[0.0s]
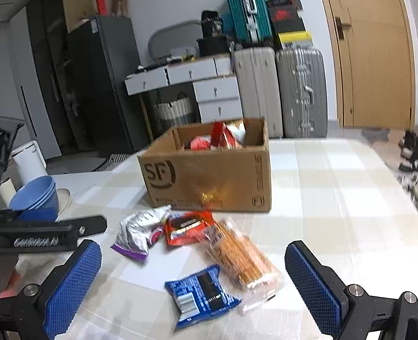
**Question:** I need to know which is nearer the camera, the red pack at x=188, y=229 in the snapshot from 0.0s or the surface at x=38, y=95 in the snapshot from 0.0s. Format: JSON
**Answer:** {"answer": "red pack at x=188, y=229 in the snapshot from 0.0s"}

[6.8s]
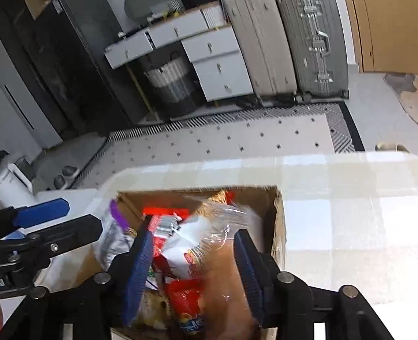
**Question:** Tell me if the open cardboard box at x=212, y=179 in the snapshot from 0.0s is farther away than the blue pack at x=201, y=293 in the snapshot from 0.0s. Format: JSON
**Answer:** {"answer": true}

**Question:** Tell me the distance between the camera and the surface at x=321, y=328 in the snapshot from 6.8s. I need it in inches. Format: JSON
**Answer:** {"answer_in": 6.8}

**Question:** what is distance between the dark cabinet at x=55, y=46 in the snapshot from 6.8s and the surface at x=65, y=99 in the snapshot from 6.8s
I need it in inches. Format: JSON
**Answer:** {"answer_in": 26.3}

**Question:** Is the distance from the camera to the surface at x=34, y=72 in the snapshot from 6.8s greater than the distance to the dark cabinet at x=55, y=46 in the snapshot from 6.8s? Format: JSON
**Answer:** {"answer": true}

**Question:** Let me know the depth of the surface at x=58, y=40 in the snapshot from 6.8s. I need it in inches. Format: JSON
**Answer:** {"answer_in": 58.0}

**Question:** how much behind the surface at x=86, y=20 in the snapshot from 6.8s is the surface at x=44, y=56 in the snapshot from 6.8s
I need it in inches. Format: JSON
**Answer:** {"answer_in": 9.6}

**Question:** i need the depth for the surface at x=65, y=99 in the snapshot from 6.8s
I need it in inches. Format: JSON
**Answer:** {"answer_in": 81.1}

